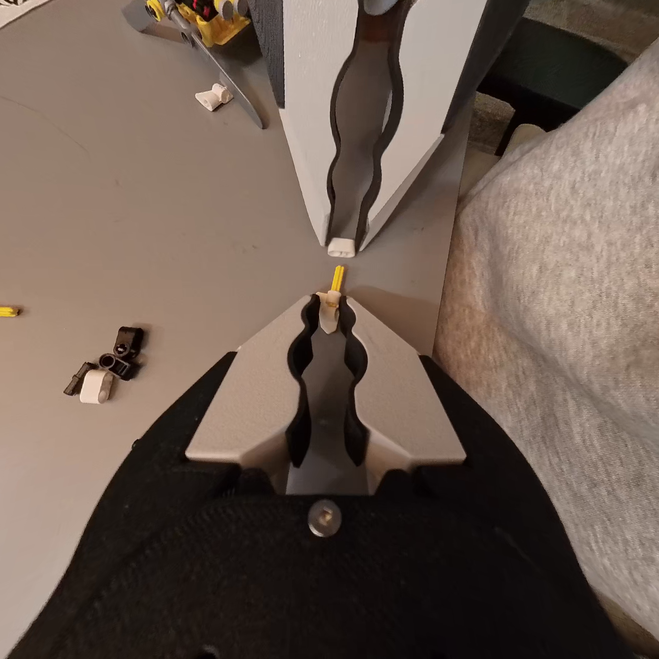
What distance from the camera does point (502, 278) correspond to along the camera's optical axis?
5.57 inches

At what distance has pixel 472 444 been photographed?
0.067 m

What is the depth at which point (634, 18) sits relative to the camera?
132.1 cm

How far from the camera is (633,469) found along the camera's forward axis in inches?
4.13

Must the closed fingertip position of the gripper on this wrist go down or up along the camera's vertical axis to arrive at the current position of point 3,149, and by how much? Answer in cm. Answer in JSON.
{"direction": "up", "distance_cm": 8.7}

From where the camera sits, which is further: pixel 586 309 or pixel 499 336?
pixel 499 336

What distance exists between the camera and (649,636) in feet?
0.458

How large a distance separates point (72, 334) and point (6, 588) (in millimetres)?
108

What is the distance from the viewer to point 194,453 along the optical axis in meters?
0.065

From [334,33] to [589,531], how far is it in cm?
22.2

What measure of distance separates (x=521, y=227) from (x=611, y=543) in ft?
0.472

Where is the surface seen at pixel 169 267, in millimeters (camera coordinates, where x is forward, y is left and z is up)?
(150, 87, 34)

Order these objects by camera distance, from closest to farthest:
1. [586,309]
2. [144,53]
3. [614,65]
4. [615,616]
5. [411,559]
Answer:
[411,559], [586,309], [615,616], [144,53], [614,65]

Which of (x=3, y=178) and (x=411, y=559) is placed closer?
(x=411, y=559)

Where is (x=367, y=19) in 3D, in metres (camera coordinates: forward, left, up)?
(0.122, -0.017, 0.137)

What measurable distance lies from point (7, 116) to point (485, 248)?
28.4cm

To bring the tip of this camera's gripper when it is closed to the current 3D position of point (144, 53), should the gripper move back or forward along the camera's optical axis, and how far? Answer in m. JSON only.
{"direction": "forward", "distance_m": 0.025}

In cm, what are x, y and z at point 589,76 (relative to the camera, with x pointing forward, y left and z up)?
(27.4, -25.8, 25.1)

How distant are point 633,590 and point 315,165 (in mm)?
221

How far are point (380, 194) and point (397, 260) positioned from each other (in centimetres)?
4.3

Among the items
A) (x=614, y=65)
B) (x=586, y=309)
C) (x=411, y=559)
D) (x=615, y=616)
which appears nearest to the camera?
(x=411, y=559)

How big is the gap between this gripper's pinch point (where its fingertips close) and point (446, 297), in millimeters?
78

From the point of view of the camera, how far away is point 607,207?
121mm

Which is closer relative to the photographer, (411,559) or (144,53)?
(411,559)

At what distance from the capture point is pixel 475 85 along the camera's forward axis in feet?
0.340

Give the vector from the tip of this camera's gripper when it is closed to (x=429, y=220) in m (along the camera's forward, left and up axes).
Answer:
(0.018, -0.062, 0.053)

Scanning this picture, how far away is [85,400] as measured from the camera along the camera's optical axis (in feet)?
0.416
